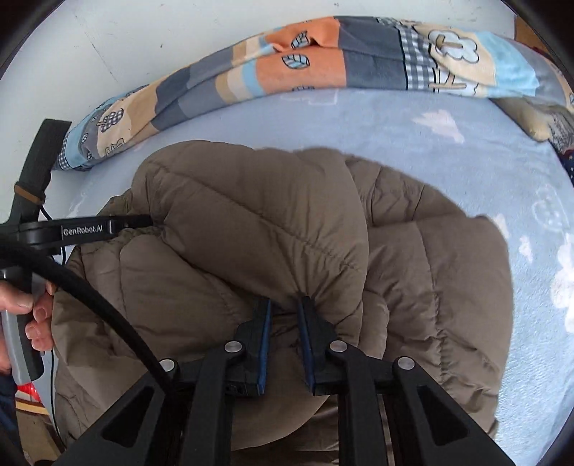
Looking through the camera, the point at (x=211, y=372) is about 6 cm away.
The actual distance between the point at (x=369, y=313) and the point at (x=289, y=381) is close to 5 cm.
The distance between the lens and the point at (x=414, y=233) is 12 cm.
